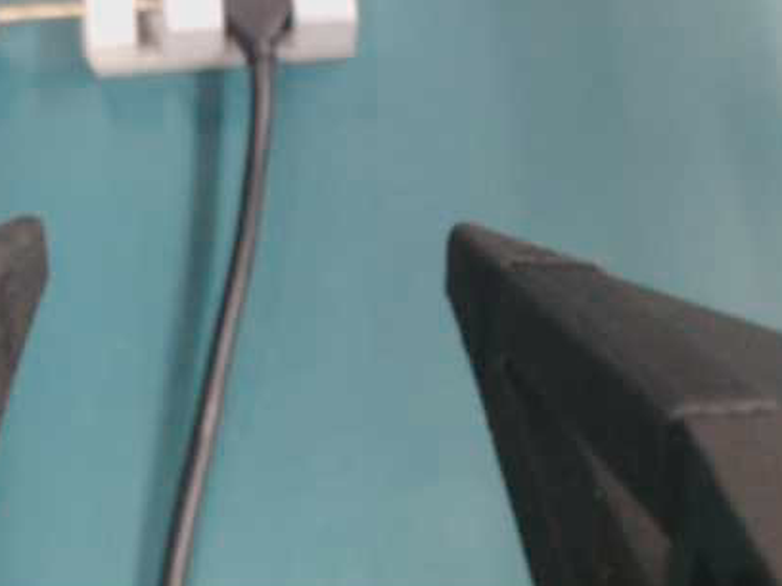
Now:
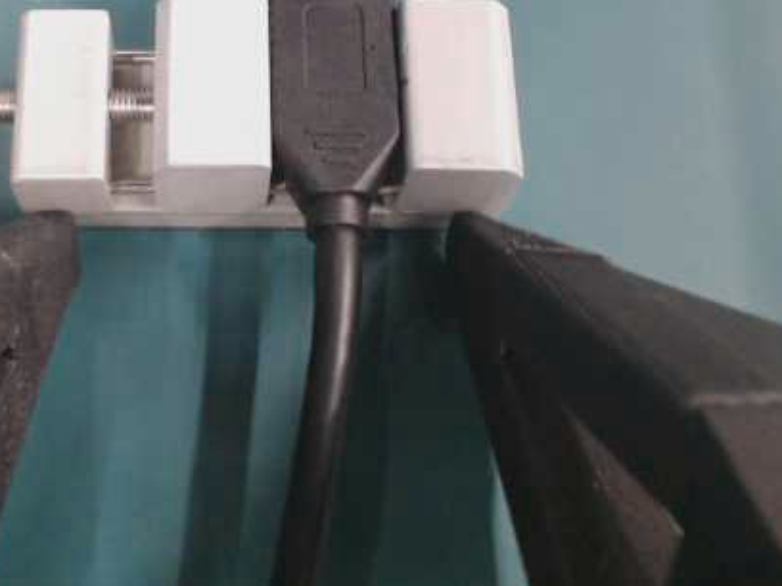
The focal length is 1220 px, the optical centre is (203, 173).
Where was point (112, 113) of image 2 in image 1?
[137, 8]
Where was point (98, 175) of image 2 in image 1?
[132, 43]
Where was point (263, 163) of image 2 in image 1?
[219, 27]
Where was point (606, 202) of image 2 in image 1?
[421, 37]
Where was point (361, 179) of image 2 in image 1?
[271, 30]
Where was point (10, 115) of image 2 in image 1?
[82, 15]
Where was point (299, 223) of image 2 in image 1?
[243, 61]
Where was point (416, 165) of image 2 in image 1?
[301, 20]
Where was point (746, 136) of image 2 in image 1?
out of view
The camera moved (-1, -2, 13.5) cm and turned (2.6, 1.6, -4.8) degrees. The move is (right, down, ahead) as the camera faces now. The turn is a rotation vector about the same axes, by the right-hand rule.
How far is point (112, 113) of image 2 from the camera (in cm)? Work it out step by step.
In image 1: (137, 8)
Lens distortion: small
Without the rotation = (137, 8) rotated by (-2.6, -1.6, 4.8) degrees = (115, 57)
Parallax in y = 57 - 113 = -56 px
Pixels from centre = 57 - 173 = -116 px
Depth = (focal length * move down - pixels from centre * move ahead) / parallax = (1220 * (-2) - (-116) * 13.5) / (-56) = (-2440 - (-1566)) / (-56) = -874 / (-56) = 15.6 cm
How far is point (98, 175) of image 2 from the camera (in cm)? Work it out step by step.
In image 1: (132, 43)
Lens distortion: small
Without the rotation = (132, 43) rotated by (-2.6, -1.6, 4.8) degrees = (107, 92)
Parallax in y = 92 - 175 = -83 px
Pixels from centre = 92 - 173 = -81 px
Depth = (focal length * move down - pixels from centre * move ahead) / parallax = (1220 * (-2) - (-81) * 13.5) / (-83) = (-2440 - (-1093.5)) / (-83) = -1346.5 / (-83) = 16.2 cm
